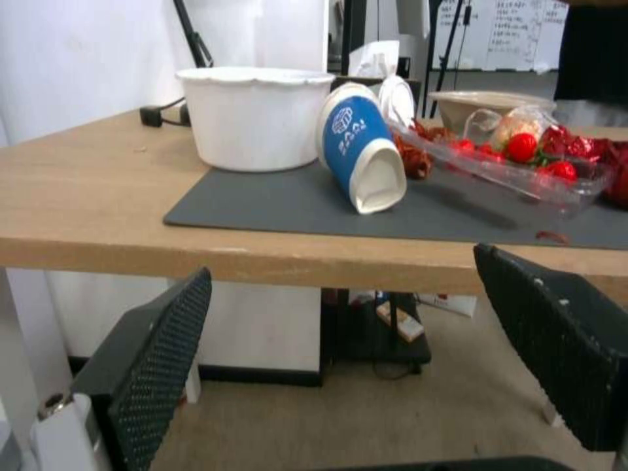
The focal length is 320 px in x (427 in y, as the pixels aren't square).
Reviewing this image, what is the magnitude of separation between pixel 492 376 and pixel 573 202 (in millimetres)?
1102

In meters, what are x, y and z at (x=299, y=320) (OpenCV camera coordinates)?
(-0.048, 0.192, 1.059)

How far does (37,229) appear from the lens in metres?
0.275

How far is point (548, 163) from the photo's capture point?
38.5 cm

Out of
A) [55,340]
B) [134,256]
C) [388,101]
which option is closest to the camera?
[134,256]

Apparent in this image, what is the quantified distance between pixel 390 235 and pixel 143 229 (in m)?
0.221

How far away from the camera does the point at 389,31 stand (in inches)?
94.98

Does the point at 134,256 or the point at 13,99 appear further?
the point at 13,99

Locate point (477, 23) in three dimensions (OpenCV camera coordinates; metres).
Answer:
(1.201, -1.213, 2.298)

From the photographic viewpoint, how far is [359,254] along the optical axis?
258 millimetres

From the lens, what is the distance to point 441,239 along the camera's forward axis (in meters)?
0.282

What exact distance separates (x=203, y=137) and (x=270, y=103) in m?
0.099

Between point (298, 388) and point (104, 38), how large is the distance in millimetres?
978

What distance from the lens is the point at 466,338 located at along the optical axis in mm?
1367

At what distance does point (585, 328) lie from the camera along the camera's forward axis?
0.069 m

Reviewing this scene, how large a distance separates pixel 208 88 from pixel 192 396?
3.019ft

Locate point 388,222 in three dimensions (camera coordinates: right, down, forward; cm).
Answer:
(7.2, -1.5, 30.6)

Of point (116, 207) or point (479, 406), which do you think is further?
point (479, 406)

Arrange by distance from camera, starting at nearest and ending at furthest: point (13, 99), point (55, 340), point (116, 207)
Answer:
point (116, 207) < point (13, 99) < point (55, 340)

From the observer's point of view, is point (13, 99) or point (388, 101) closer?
point (388, 101)

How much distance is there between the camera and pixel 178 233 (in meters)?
0.279

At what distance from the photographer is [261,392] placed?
1.115 meters

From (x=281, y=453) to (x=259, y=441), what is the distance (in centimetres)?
7.7
